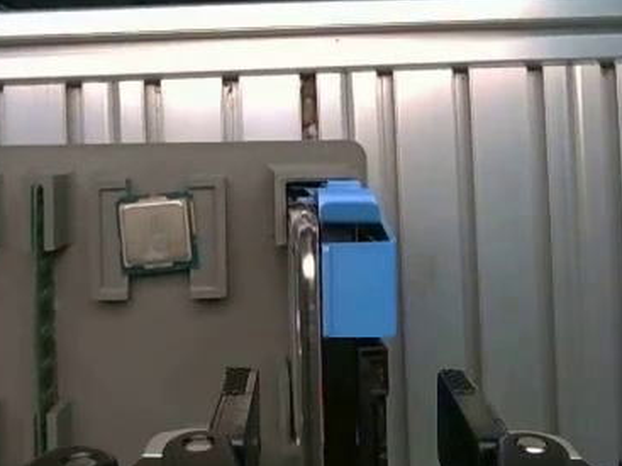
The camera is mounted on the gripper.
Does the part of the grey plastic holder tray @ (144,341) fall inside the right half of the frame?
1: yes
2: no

2

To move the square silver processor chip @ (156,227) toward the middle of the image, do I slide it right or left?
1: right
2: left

1

